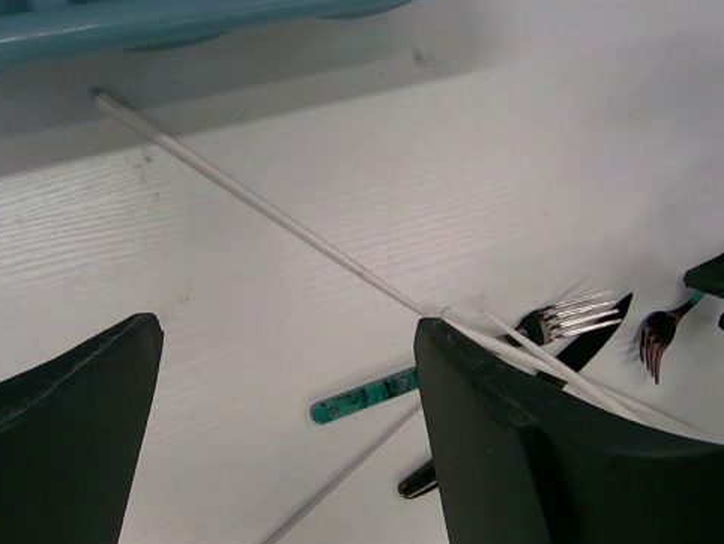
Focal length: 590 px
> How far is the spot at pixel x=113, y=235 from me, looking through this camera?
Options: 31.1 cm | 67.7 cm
31.1 cm
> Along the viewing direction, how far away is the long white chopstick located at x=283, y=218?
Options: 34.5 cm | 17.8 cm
34.5 cm
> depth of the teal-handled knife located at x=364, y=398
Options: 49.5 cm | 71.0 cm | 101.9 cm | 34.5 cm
34.5 cm
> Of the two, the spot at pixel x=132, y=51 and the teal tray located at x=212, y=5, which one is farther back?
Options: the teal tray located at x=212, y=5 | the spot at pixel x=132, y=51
the spot at pixel x=132, y=51
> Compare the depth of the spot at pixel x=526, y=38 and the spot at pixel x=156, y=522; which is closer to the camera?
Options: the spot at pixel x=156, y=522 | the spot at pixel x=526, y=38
the spot at pixel x=156, y=522
